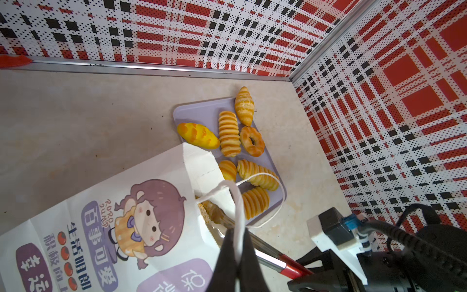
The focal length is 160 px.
<question>If the camera's axes are x right, y forward, z up, what are the coordinates of the croissant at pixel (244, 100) relative to the camera, in m?</question>
<answer>0.025, 0.557, 0.137</answer>
